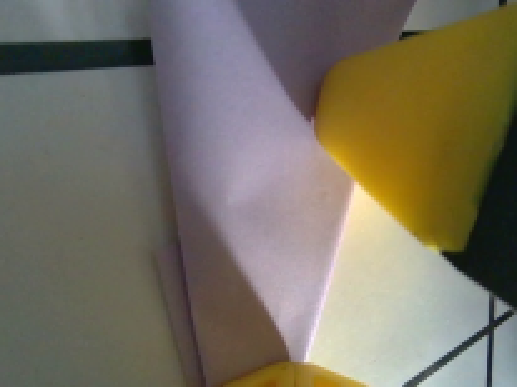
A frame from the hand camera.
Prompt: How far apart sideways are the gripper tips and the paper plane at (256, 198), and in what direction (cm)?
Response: 0.7 to the left

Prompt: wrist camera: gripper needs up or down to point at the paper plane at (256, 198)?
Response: up

